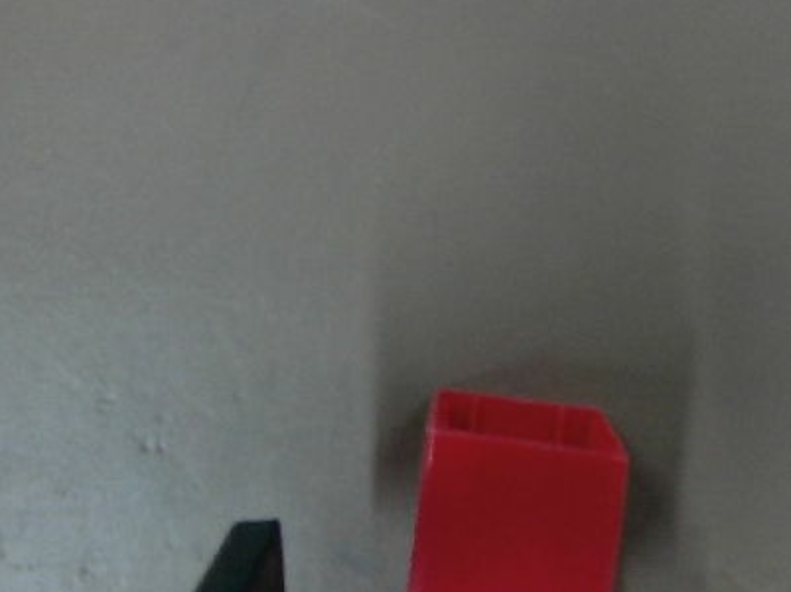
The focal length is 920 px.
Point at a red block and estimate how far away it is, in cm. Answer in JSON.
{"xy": [517, 555], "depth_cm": 13.8}
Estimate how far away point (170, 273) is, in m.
0.17
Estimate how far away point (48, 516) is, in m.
0.17
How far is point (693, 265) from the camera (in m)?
0.17
